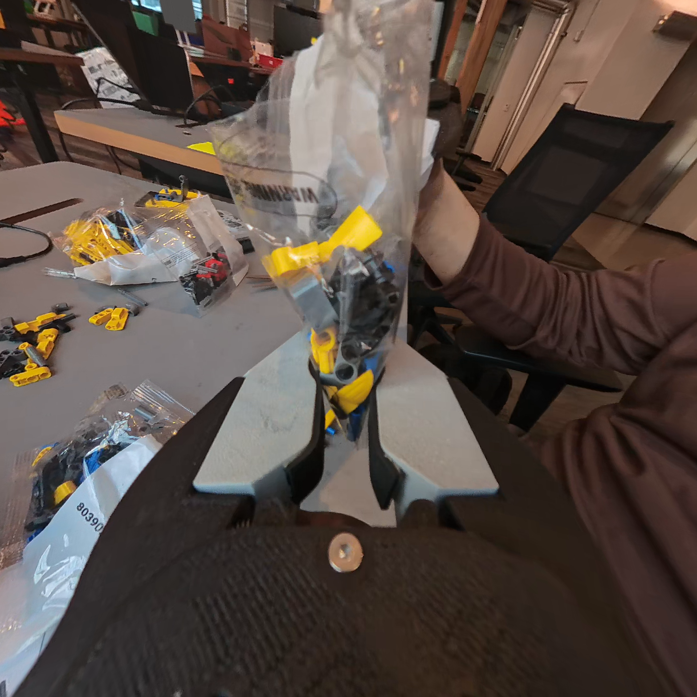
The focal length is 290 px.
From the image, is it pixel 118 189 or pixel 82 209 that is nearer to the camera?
pixel 82 209

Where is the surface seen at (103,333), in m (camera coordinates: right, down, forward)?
(-0.256, -0.016, 0.306)

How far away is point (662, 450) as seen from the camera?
9.53 inches

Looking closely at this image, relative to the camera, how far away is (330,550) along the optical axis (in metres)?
0.051

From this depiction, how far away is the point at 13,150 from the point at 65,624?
3630 mm

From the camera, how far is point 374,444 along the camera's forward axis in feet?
0.243

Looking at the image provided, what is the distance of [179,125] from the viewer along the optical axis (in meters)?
0.690

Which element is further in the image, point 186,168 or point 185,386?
point 186,168

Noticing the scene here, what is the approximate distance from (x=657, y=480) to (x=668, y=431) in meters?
0.044

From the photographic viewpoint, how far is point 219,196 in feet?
2.193

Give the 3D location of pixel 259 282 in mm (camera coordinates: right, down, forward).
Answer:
(-131, -96, 428)

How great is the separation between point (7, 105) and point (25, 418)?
379.6cm

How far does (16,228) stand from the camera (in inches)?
16.09

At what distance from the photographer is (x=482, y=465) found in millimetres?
68

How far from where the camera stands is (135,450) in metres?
0.168

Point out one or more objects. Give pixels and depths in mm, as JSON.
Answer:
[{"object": "grey table", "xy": [158, 350], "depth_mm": 303}]

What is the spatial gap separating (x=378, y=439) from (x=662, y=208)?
732.8 centimetres

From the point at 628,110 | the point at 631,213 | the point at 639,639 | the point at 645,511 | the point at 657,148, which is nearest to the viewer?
the point at 639,639
